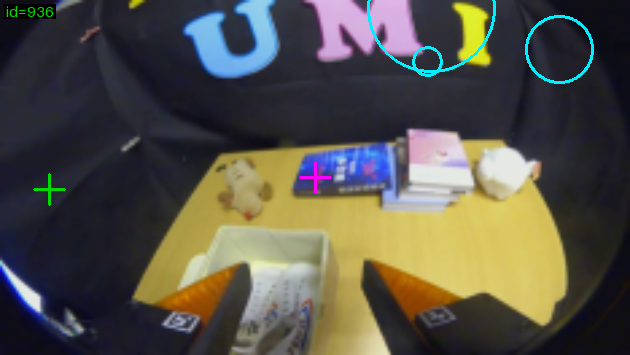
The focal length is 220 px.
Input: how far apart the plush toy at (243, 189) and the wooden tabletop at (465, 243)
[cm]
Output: roughly 59.2 cm
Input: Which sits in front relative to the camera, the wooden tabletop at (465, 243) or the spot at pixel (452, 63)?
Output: the wooden tabletop at (465, 243)
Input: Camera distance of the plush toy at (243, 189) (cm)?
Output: roughly 60.6 cm
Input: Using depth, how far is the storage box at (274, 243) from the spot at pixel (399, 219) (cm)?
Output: roughly 30.4 cm
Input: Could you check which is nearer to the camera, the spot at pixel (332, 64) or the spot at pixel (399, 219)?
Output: the spot at pixel (399, 219)
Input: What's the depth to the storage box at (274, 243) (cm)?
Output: roughly 38.0 cm
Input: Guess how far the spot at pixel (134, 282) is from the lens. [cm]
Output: roughly 65.3 cm
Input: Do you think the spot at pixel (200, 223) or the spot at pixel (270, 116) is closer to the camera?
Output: the spot at pixel (200, 223)
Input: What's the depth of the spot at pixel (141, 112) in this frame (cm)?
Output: roughly 78.4 cm
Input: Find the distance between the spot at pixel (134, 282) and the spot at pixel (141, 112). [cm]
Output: roughly 91.0 cm
